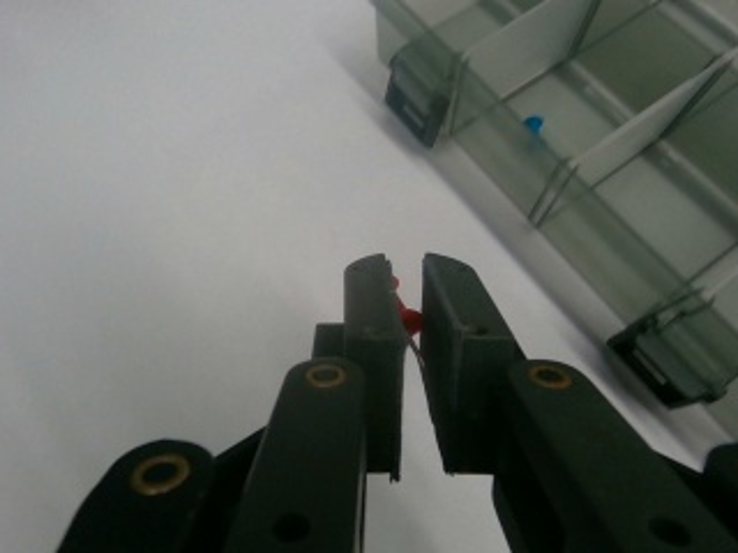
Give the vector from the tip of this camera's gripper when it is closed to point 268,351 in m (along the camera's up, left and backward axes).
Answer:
(-0.019, 0.040, -0.055)

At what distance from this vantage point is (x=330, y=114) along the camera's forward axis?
0.655ft

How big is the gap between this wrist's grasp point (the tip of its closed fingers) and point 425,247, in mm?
70

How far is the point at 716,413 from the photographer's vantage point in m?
0.151

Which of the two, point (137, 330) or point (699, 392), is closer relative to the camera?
point (699, 392)

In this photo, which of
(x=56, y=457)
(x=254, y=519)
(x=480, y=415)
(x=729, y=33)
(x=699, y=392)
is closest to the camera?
(x=254, y=519)

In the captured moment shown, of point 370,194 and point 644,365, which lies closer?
point 644,365

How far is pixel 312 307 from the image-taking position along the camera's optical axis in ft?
0.566

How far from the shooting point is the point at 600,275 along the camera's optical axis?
157mm

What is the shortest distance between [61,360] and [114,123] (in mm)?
97

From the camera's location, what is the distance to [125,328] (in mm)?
172

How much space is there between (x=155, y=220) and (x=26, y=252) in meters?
0.049

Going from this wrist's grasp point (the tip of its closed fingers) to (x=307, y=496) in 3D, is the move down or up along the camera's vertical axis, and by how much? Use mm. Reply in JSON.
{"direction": "down", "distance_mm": 16}

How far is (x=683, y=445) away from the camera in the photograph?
0.507 feet

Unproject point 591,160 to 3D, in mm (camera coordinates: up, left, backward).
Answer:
(34, -65, -147)

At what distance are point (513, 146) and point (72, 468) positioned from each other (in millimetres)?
172

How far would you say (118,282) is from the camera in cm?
17.7

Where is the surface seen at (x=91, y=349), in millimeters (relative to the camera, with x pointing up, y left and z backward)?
(-25, 95, -170)

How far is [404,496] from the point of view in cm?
15.2

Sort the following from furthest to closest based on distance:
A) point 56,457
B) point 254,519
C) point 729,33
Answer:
point 729,33 > point 56,457 > point 254,519

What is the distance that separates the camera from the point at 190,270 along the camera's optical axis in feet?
0.585

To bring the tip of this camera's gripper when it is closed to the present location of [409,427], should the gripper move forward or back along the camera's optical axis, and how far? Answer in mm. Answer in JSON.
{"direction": "forward", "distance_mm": 46}

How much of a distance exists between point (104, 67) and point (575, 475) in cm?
23.5

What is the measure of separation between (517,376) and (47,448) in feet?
0.518

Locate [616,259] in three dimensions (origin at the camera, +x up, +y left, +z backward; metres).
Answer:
(0.005, -0.070, -0.143)

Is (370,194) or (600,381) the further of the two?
(370,194)

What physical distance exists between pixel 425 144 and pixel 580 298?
0.252 feet
